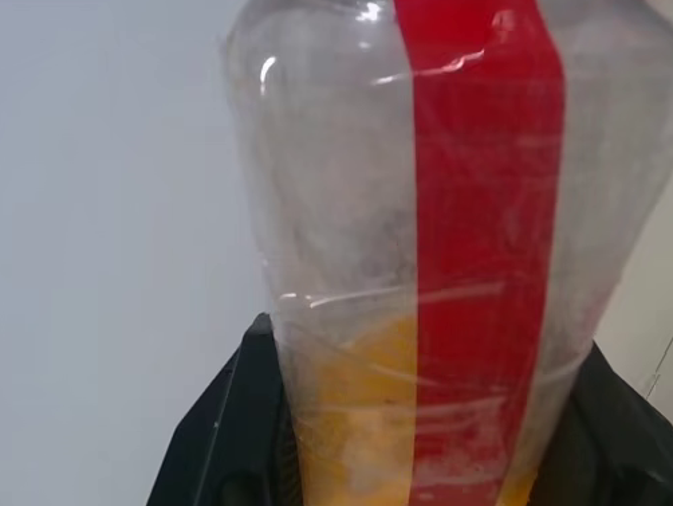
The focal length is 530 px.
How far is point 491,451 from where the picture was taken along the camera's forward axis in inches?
2.50

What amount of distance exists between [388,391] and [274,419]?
0.045ft

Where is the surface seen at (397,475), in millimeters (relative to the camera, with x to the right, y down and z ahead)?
(8, 28, 65)

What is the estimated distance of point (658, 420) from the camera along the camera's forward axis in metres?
0.062

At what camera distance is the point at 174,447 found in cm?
6.2

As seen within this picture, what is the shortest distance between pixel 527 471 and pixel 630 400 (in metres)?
0.016

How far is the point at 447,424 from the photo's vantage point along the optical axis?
0.061 m

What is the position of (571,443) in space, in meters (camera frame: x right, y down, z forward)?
(0.028, 0.023, 0.060)

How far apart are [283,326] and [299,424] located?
0.047 feet

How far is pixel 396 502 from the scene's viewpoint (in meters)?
0.067

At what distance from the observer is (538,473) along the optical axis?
6.7cm

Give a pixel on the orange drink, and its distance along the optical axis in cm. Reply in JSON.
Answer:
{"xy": [370, 481], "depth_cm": 6.6}

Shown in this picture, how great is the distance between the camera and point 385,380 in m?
0.061

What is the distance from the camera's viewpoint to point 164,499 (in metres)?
0.058
